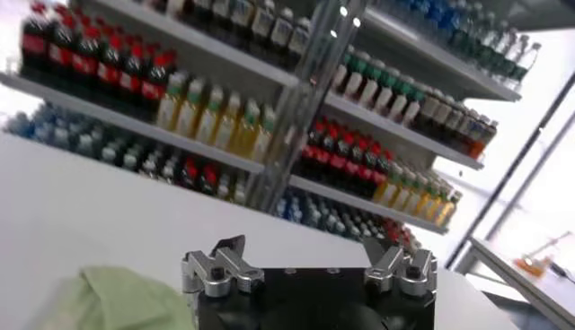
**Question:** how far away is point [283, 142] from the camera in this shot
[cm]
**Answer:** 105.4 cm

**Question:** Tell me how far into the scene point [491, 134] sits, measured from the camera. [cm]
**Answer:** 134.6 cm

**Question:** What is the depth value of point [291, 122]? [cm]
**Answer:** 104.8 cm

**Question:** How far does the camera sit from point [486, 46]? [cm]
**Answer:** 123.8 cm

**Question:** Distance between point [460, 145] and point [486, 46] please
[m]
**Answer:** 0.432 m

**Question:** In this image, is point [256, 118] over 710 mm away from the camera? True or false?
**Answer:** true

